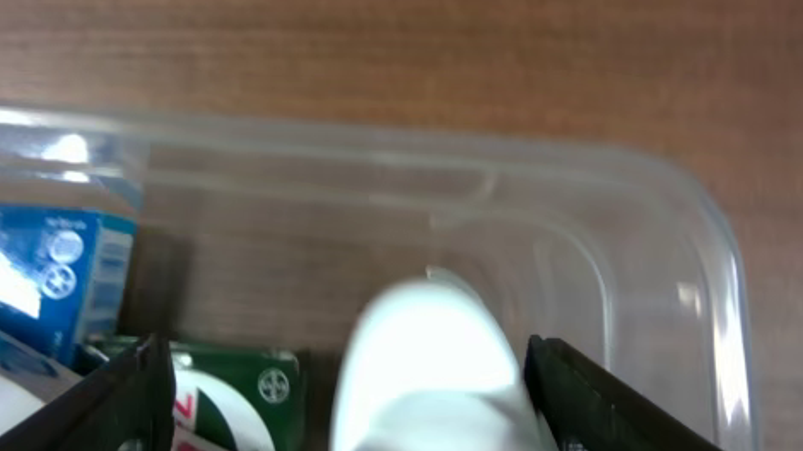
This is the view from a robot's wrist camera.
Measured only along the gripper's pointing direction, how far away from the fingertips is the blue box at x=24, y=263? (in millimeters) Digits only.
54

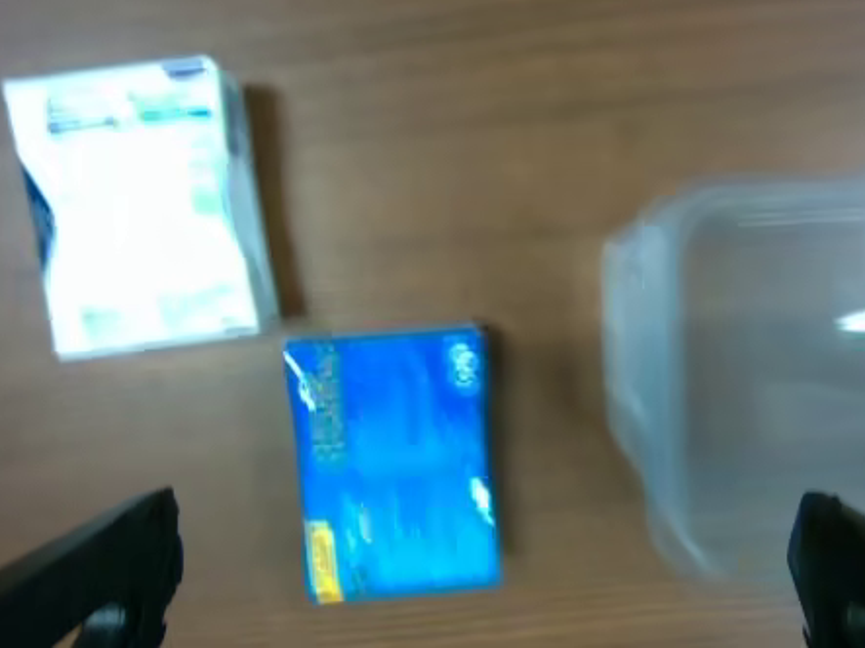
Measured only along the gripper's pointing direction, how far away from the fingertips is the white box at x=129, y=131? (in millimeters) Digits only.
176

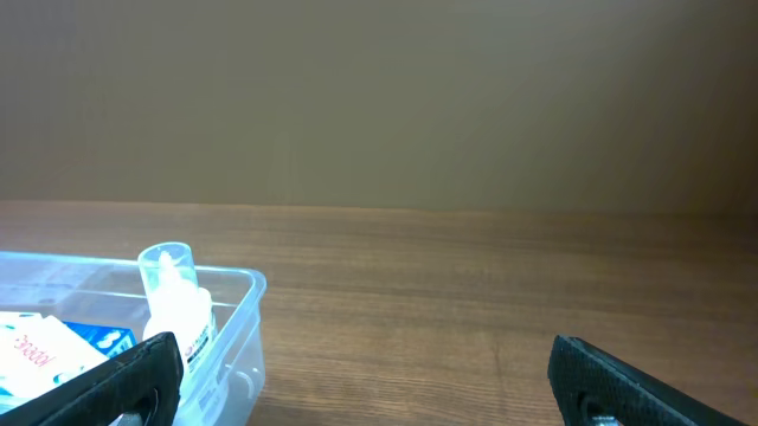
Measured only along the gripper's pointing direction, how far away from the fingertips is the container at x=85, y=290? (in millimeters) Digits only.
201

